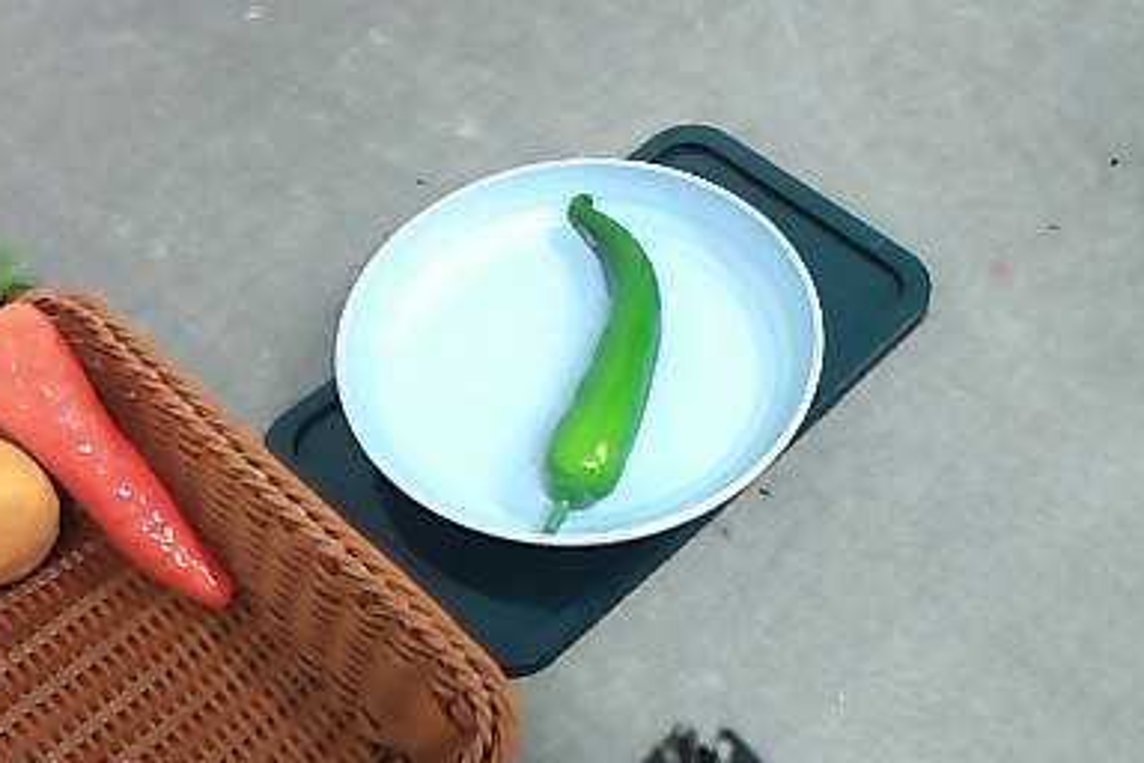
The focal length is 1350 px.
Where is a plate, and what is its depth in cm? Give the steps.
Position in the image: (478, 308)
Edges: (338, 351), (820, 351)
Apparent span = 820 - 338 = 482 px
True span ≈ 20.0 cm
Distance from the camera = focal length × true span / apparent span = 1350 × 20.0 / 482 = 56.0 cm
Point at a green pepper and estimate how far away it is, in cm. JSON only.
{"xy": [597, 433], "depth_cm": 53.1}
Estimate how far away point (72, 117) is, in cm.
67.5
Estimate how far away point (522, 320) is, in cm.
59.4
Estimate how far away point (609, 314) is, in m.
0.579
